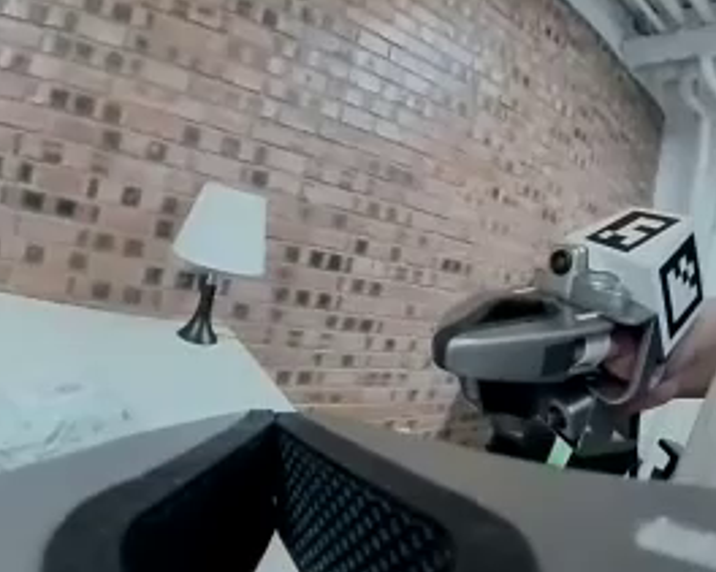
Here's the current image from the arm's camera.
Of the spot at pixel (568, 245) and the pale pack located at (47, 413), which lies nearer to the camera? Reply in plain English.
The spot at pixel (568, 245) is in front.
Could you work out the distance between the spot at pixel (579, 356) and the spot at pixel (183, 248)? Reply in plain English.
Around 734mm.
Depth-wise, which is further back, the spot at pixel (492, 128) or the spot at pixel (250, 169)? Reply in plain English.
Probably the spot at pixel (492, 128).
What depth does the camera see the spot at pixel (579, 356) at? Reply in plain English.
I'd say 248mm.
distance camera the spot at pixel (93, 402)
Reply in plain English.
416mm.
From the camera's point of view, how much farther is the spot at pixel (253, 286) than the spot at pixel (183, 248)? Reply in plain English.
Roughly 255mm.
